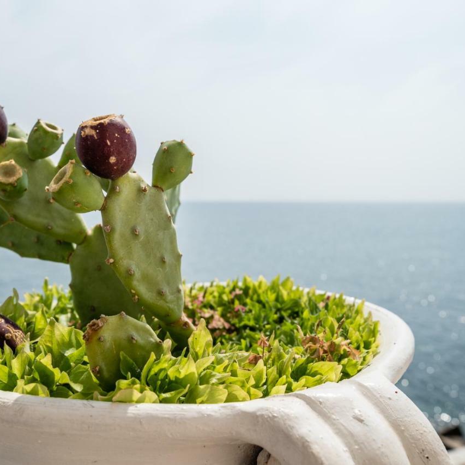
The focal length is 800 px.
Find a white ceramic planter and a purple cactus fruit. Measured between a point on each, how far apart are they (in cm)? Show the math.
White ceramic planter: pixel (194, 429), depth ≈ 60.0 cm
Purple cactus fruit: pixel (106, 146), depth ≈ 69.1 cm
Offset in the image plane ≈ 23.5 cm
Depth offset = 69.1 − 60.0 = 9.1 cm
Total distance = √(offset in the image plane² + depth offset²) = √(23.5² + 9.1²) = 25.2 cm
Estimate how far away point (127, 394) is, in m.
0.610
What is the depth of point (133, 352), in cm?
68.1
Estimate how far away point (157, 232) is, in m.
0.793
